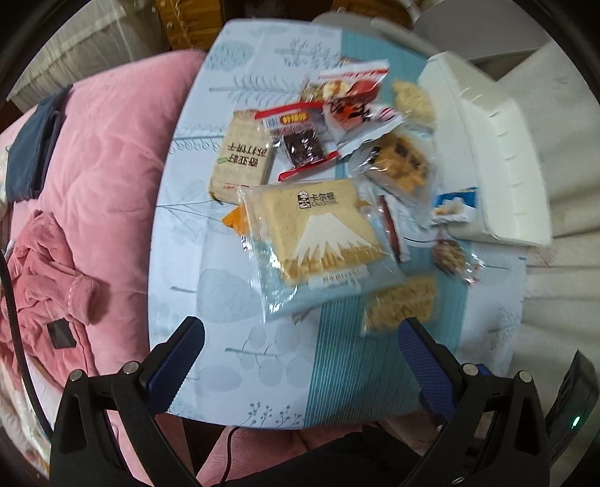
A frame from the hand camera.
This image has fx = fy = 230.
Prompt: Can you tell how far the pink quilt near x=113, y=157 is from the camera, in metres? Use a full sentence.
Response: Seen from the camera, the pink quilt near x=113, y=157 lies at a depth of 0.343 metres.

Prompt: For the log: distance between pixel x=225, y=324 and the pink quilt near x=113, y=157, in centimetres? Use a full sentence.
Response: Going straight from pixel x=225, y=324 to the pink quilt near x=113, y=157 covers 44.0 centimetres.

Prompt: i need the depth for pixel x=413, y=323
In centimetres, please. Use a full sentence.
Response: The distance between the lens and pixel x=413, y=323 is 9.7 centimetres.

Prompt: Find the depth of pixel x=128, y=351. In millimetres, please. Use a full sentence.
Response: The z-distance from the camera to pixel x=128, y=351 is 332 millimetres.

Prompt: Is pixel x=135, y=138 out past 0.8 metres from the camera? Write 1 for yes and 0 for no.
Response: 0

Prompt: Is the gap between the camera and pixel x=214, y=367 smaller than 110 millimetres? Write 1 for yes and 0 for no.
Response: 0

